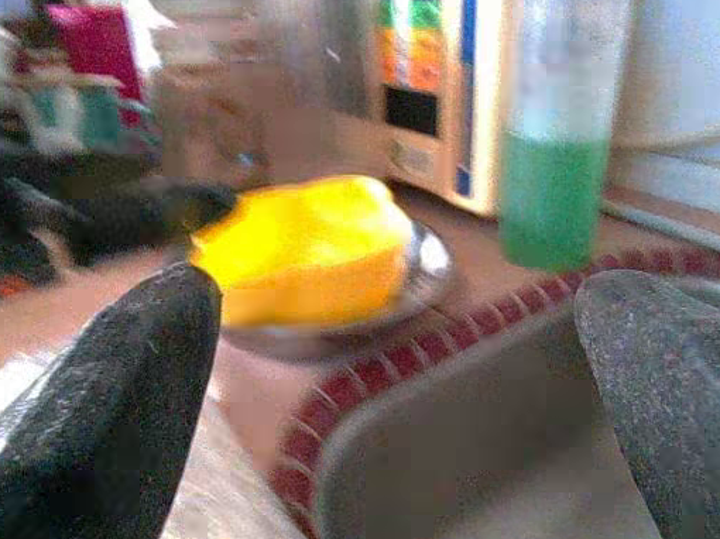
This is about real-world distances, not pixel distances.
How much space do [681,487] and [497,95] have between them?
318mm

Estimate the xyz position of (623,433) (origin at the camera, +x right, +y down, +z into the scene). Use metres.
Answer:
(0.040, 0.025, 0.086)

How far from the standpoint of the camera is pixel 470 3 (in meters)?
0.35

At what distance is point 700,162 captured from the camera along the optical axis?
1.415 ft

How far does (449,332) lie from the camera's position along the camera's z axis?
0.998ft

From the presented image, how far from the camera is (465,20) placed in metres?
0.35

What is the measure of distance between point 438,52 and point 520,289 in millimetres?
170

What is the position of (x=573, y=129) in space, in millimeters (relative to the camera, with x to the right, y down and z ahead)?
(122, -80, 318)

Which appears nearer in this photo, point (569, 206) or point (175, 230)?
point (175, 230)

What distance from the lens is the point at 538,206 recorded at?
34.4 centimetres

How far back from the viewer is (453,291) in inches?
13.32

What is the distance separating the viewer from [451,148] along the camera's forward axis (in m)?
0.40

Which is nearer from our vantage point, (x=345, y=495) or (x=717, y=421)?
(x=717, y=421)

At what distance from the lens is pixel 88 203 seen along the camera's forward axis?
0.21m

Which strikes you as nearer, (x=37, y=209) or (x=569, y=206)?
(x=37, y=209)

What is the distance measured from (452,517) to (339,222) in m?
0.19

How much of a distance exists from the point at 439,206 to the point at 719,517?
1.293 feet

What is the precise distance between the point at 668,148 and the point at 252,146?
0.34m

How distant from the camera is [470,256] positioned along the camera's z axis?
0.38 meters

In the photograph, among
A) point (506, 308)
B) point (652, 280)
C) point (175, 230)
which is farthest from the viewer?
point (506, 308)

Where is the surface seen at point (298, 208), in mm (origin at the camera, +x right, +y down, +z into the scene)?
(-37, -37, 342)

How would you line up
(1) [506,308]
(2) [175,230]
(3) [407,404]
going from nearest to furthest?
(2) [175,230], (3) [407,404], (1) [506,308]

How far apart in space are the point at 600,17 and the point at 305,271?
0.21 meters
